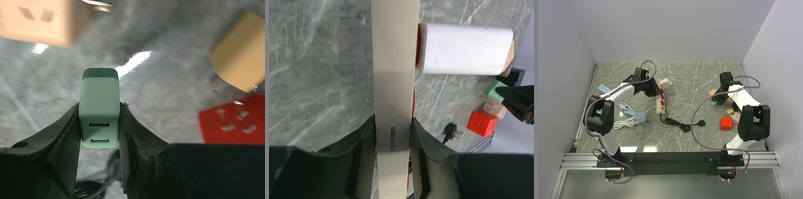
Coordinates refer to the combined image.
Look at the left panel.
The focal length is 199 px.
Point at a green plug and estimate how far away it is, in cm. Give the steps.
Pixel: (99, 96)
Endpoints: (99, 68), (99, 148)
Apparent span = 148 - 68 = 80 px
Physical span ~ 5.5 cm
Depth = focal length * physical span / apparent span = 199 * 5.5 / 80 = 13.7 cm
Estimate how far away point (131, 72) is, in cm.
19.5
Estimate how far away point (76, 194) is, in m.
0.32
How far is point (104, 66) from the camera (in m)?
0.20
